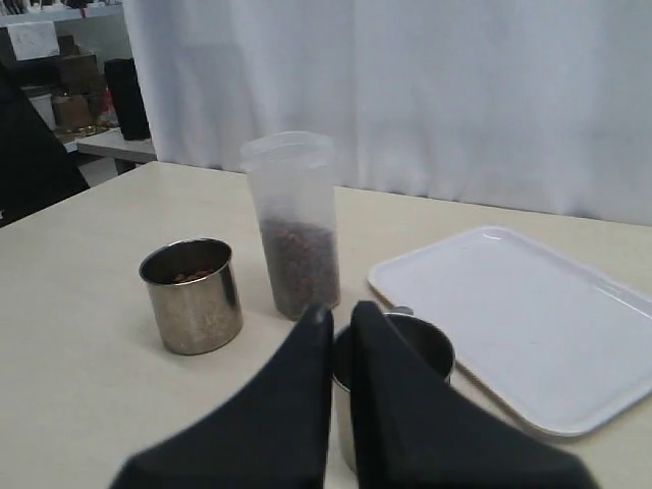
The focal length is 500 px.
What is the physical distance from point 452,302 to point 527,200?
0.245m

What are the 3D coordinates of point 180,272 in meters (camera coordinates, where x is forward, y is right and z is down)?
(0.508, -0.145, 0.049)

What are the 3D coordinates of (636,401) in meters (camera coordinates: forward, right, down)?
(0.370, 0.228, 0.130)

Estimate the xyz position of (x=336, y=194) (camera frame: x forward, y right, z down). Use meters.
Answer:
(0.784, 0.018, -0.048)

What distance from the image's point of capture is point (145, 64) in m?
0.929

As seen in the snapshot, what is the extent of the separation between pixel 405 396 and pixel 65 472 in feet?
1.256

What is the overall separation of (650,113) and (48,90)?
3.337 metres

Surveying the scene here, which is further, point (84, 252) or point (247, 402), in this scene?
point (84, 252)

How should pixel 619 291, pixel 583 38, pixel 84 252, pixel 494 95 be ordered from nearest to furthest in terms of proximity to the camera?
pixel 619 291 → pixel 583 38 → pixel 494 95 → pixel 84 252

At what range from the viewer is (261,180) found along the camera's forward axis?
43.9 centimetres

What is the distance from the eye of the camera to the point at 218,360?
45.6cm

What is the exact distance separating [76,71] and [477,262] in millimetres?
3231

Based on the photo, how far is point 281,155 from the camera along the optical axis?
0.448m

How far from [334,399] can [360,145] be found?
49.1 centimetres

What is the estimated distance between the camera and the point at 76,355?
0.484 metres

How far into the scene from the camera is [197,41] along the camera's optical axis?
0.839 metres

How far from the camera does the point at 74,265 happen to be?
65.2 cm

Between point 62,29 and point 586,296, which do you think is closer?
point 586,296

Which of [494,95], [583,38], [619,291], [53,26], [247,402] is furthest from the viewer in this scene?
[53,26]

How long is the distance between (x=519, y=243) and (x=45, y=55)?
3.263 m

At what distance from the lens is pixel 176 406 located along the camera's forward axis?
1.349 ft

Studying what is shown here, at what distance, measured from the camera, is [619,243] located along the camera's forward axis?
57.8 centimetres

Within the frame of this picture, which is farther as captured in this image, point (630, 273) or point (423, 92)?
point (423, 92)
